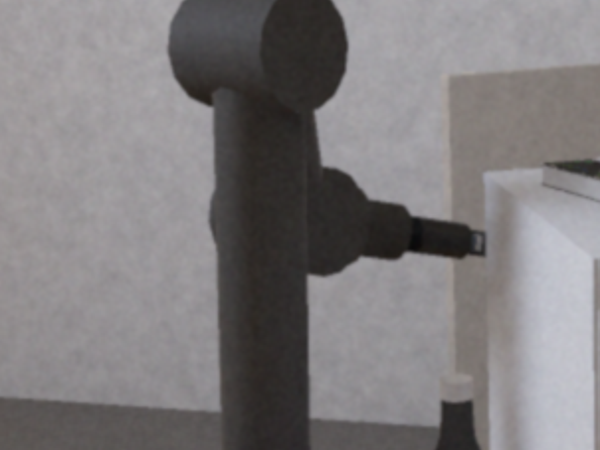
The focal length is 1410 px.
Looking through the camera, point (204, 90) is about 4.0 ft away.
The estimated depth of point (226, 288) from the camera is 4.0 ft.
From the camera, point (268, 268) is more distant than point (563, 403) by 0.5 ft.
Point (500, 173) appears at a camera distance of 4.3 ft.
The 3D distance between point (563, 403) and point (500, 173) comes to 1.1 ft.
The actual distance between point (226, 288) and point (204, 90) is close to 0.6 ft.
